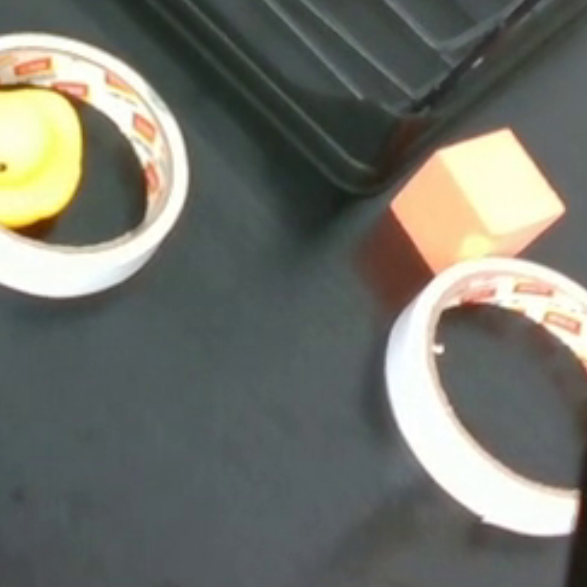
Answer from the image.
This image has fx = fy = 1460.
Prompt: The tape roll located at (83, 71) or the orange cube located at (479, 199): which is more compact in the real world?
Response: orange cube

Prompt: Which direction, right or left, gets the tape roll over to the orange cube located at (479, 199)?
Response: right

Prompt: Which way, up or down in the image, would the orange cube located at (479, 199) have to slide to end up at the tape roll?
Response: up

